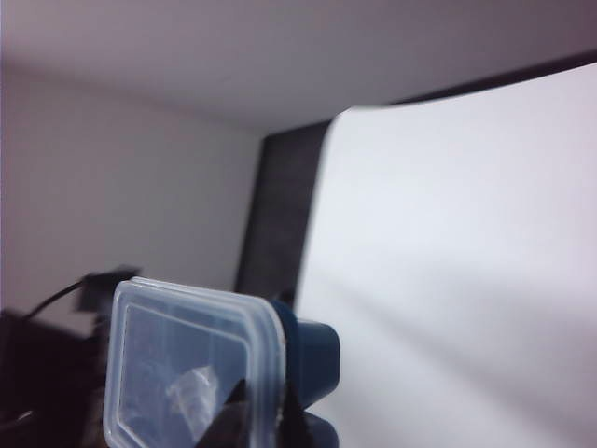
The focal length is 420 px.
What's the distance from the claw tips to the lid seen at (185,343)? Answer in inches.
2.1
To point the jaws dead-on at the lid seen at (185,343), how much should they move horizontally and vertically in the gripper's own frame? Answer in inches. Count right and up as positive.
[-1.2, -1.0]
